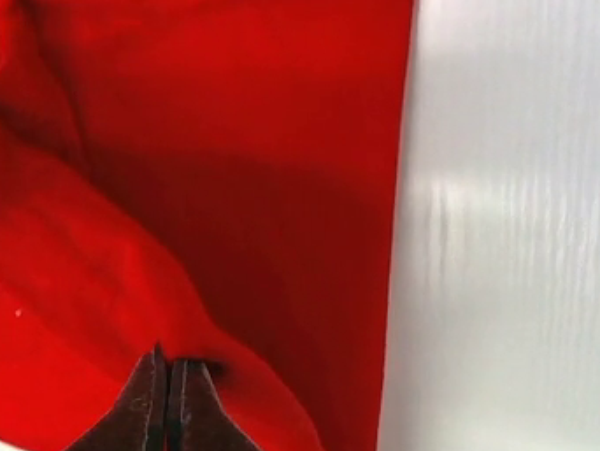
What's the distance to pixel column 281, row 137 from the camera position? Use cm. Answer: Close to 20.3 cm.
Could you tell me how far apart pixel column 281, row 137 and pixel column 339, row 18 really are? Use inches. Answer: Around 1.4 in.
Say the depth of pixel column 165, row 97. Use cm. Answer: Estimated at 21.2 cm.
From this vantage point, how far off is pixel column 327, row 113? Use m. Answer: Around 0.196 m.
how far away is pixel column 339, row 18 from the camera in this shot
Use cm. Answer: The depth is 18.8 cm.
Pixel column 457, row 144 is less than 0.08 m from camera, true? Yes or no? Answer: no
